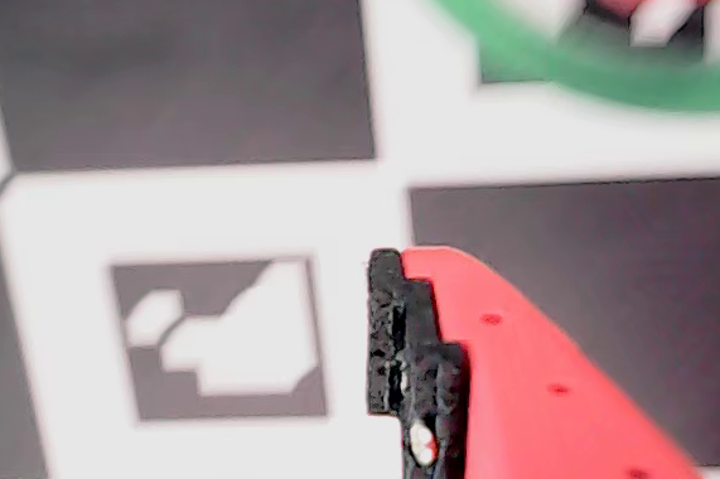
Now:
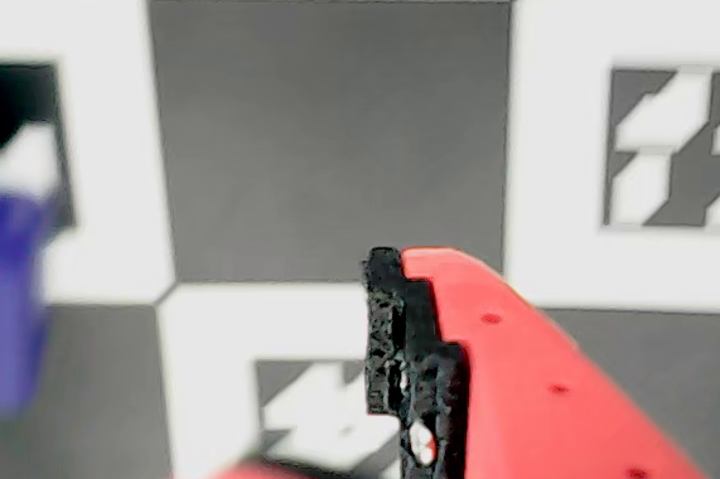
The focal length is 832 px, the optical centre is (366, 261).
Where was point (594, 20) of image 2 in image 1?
out of view
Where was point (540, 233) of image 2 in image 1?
out of view
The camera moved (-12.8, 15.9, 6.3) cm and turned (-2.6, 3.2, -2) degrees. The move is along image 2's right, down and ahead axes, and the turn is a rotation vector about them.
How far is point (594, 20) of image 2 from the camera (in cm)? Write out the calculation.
Match in image 1: out of view, so can't triangulate
Depth by eye ≈ 13.2 cm
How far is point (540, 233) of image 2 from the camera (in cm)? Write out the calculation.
Match in image 1: out of view, so can't triangulate
Depth by eye ≈ 15.0 cm
